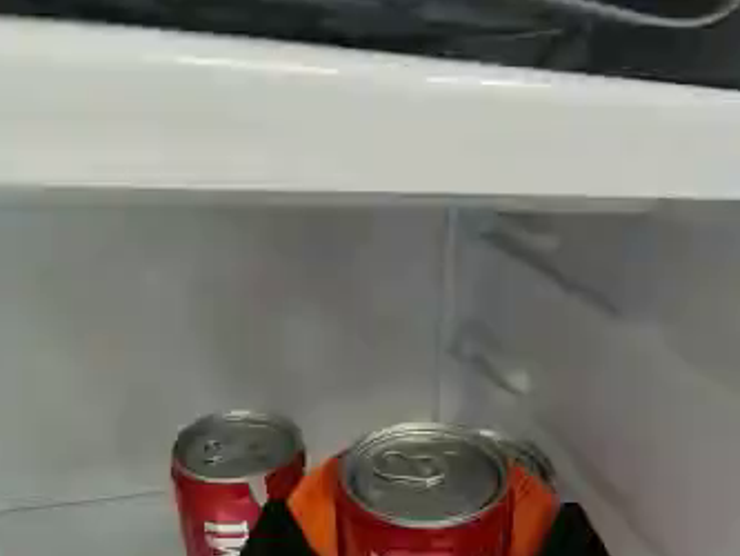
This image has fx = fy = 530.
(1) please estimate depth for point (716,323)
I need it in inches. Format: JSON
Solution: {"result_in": 6.5}
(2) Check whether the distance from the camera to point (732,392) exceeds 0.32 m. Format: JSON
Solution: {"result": false}
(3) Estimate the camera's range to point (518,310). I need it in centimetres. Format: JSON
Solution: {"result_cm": 30.0}
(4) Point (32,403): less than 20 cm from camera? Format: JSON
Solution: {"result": false}
